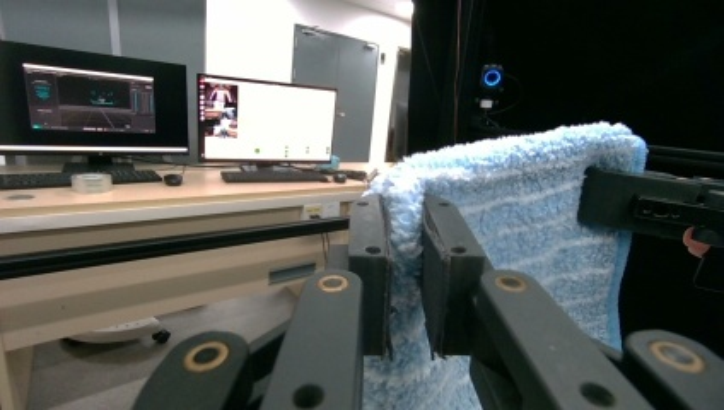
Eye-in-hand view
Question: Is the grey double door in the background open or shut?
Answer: Shut

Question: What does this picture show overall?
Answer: Dark gripper jaws hold a light blue towel in a room with a desk and two computer monitors behind it.

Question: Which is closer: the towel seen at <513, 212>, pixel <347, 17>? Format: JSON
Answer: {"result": "towel seen at <513, 212>"}

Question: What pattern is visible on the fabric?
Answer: Pale stripes

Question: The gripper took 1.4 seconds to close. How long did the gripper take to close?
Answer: 1.4 seconds

